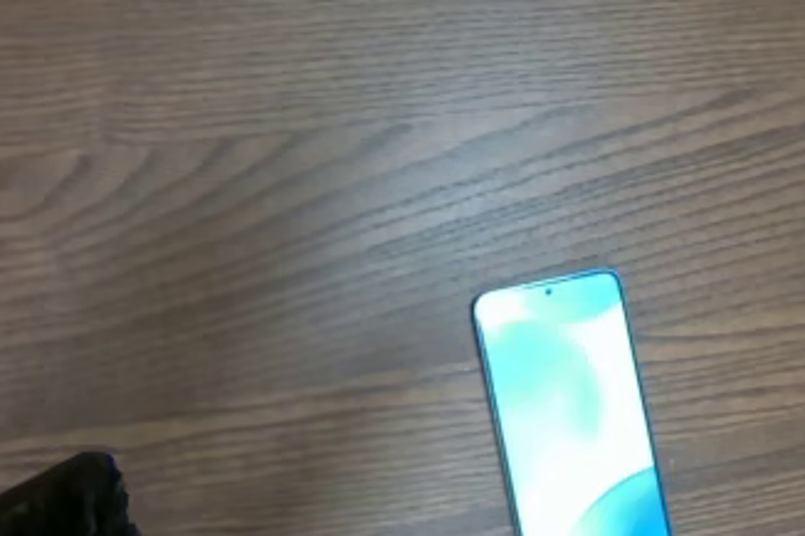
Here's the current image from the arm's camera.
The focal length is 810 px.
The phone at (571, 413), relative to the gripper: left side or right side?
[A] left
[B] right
B
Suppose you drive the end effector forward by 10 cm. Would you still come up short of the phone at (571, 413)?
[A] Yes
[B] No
A
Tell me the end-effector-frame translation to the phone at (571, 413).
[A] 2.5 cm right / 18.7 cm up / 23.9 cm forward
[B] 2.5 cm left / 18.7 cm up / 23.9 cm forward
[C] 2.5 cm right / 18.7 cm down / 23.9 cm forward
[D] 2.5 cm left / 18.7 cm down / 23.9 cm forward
C
